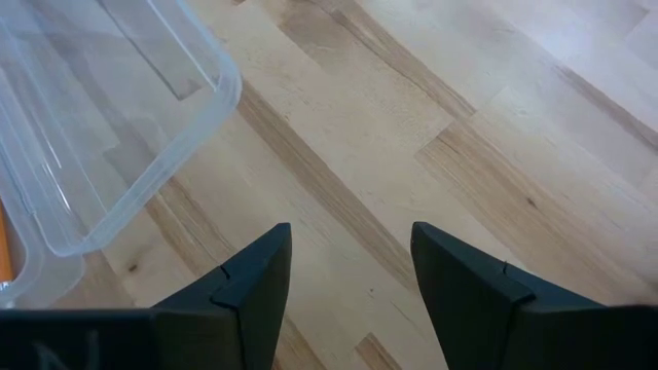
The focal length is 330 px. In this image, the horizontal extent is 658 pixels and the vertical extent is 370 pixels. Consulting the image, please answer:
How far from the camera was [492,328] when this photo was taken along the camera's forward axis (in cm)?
6.6

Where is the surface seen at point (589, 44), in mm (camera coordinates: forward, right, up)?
(239, 189, 102)

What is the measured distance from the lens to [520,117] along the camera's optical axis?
0.218 m

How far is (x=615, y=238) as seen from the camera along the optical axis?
19.2 centimetres

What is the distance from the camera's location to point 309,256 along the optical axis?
18.8 cm

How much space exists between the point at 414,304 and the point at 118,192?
18.4cm

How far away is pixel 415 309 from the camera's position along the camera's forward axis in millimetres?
179

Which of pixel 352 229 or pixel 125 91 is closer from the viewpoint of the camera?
pixel 352 229

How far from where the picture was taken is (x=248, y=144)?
8.28 inches

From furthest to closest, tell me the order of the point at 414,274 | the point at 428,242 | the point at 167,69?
1. the point at 167,69
2. the point at 414,274
3. the point at 428,242

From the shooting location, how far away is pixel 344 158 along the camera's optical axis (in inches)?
8.17

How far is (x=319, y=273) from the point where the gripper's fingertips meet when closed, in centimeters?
8.3

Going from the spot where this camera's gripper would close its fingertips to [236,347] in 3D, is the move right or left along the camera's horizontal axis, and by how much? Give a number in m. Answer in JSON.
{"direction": "left", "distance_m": 0.026}

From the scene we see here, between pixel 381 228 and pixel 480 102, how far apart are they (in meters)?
0.111

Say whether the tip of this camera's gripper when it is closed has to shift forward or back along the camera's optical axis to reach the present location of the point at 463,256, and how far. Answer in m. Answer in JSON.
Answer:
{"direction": "back", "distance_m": 0.029}

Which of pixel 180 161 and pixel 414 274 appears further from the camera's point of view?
pixel 180 161

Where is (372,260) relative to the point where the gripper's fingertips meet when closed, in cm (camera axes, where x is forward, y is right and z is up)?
(7.8, 1.4, -2.3)

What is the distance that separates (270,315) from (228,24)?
0.751 ft

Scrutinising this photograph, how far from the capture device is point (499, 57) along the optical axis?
0.234m

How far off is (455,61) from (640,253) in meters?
0.160

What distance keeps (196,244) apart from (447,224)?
0.475 feet

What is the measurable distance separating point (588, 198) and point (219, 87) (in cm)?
24.3

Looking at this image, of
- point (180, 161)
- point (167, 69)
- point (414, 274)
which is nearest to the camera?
point (414, 274)

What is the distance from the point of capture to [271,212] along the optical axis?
0.196 meters

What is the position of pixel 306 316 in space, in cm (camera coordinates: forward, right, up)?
(17.7, -1.2, -6.9)

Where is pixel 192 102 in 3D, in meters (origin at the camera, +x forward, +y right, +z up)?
(0.220, -0.090, 0.055)

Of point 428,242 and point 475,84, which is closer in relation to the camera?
point 428,242
